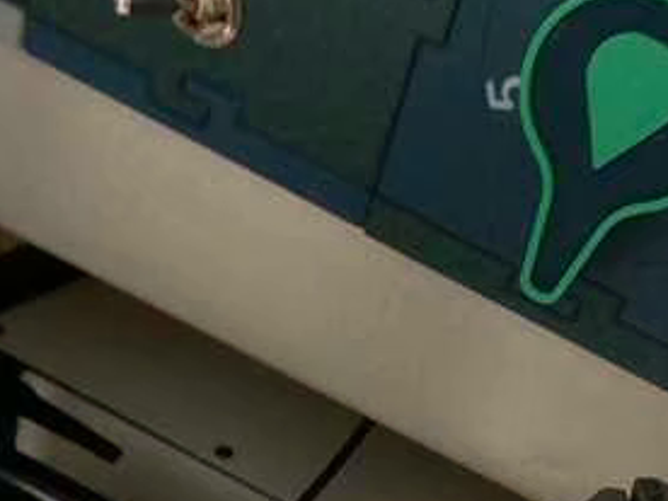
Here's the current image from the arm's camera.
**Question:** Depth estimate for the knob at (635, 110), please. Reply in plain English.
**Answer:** Looking through the camera, the knob at (635, 110) is about 17.9 centimetres away.

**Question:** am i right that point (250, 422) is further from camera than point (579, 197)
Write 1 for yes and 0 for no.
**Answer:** 1

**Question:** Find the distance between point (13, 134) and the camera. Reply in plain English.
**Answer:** The camera sees point (13, 134) at a depth of 41.1 centimetres.

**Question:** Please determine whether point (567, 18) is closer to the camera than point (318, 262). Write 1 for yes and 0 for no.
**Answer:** 1

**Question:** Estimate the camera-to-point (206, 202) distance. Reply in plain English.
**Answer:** The distance between the lens and point (206, 202) is 37.5 centimetres.

